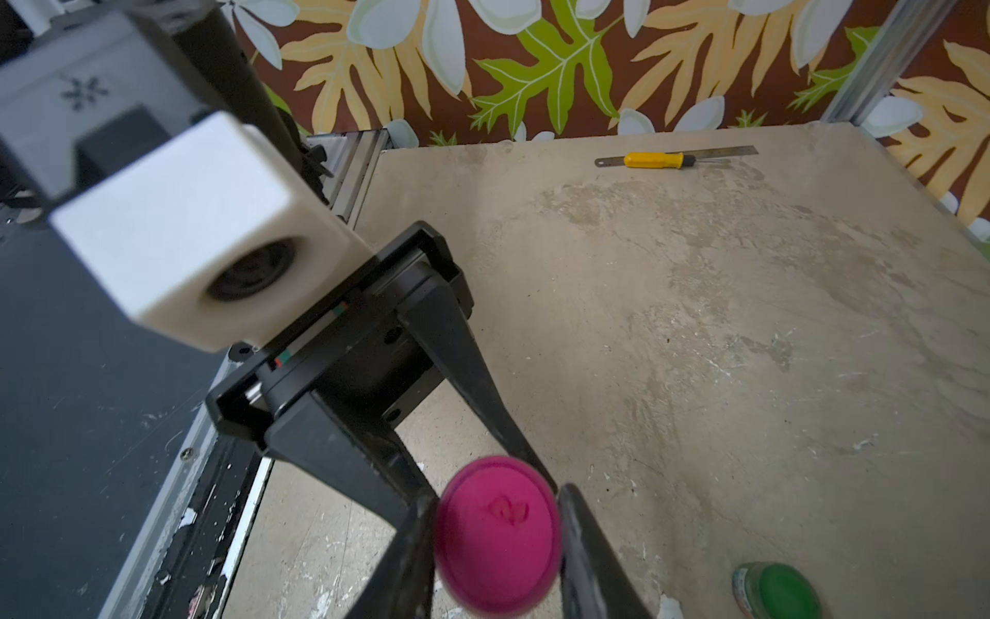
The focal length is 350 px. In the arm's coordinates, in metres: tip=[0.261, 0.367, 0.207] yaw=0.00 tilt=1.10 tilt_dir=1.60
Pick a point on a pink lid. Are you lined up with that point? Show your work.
Pink lid: pixel (498, 536)
Where the gripper would land if lowered straight down: (495, 507)
Error right in the image ≈ 0.001 m
Error up in the image ≈ -0.007 m
Image right, in the arm's axes = (cos(yaw), sin(yaw)) = (cos(0.00), sin(0.00)) = (1.000, 0.000)
Image up, in the arm's axes = (-sin(yaw), cos(yaw)) = (0.000, 1.000)
Move = error right * image right + error up * image up = 0.001 * (1.000, 0.000) + (-0.007) * (0.000, 1.000) = (0.001, -0.007) m
New position = tip + move = (0.261, 0.367) + (0.001, -0.007) = (0.262, 0.360) m
Length of the move = sqrt(0.001^2 + (-0.007)^2) = 0.007 m
Lined up (within 0.02 m)? 0.007 < 0.02, so yes
